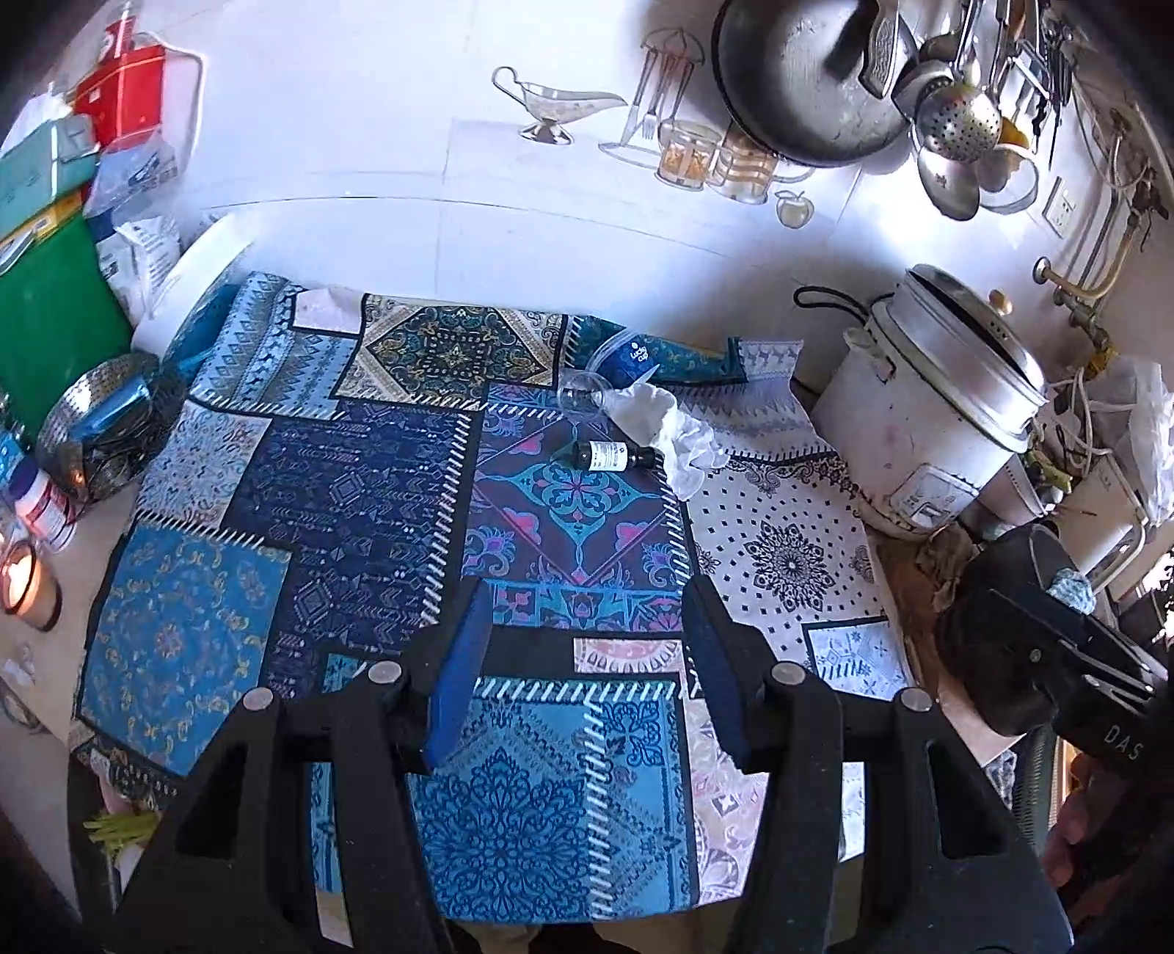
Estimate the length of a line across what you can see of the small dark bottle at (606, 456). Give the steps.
Actual size ≈ 8.2 cm
Edge pixels: (571, 456), (658, 456)
Size in pixels = 658 − 571 = 87 px
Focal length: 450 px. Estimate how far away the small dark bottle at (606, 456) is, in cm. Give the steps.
Distance from the camera = focal length × actual size ÷ size in pixels = 450 × 8.2 ÷ 87 = 42.4 cm
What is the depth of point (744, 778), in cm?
25.3
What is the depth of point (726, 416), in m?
0.519
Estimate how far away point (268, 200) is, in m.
0.340
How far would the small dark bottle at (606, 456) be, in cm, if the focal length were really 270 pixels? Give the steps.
Distance from the camera = focal length × actual size ÷ size in pixels = 270 × 8.2 ÷ 87 = 25.4 cm
